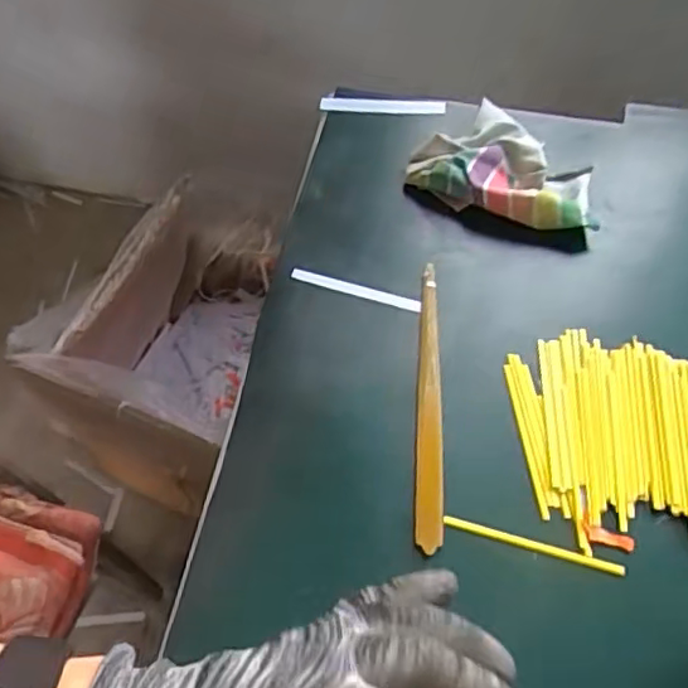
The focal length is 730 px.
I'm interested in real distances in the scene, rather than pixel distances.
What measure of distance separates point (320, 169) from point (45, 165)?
1.16 metres

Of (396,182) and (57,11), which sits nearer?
(396,182)

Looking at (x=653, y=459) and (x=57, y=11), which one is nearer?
(x=653, y=459)

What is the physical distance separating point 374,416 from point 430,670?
244 mm

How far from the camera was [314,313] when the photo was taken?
21.15 inches

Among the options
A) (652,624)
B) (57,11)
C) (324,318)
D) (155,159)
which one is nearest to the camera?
(652,624)

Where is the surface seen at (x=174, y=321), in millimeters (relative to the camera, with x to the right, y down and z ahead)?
(-272, -35, 1178)

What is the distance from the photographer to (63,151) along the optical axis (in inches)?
61.15

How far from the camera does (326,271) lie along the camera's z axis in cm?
55.9

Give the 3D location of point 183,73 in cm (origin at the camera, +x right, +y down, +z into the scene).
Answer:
(-30.2, -50.8, 138.0)

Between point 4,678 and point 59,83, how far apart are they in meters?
1.44

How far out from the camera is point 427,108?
0.65 m

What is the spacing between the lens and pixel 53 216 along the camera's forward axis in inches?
59.46

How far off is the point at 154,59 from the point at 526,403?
1.15m

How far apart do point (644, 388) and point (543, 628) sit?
0.17 meters

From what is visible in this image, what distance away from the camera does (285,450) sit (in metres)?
0.49

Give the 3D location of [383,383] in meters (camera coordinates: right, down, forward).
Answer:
(0.027, 0.027, 0.494)

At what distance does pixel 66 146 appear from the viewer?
5.071ft

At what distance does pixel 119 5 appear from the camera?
1.30 metres

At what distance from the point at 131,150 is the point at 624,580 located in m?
1.37

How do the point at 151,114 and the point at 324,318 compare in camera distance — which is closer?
the point at 324,318

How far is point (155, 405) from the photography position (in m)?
0.83

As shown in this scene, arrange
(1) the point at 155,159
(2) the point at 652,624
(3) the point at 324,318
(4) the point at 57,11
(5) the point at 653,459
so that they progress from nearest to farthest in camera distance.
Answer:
(2) the point at 652,624 < (5) the point at 653,459 < (3) the point at 324,318 < (4) the point at 57,11 < (1) the point at 155,159
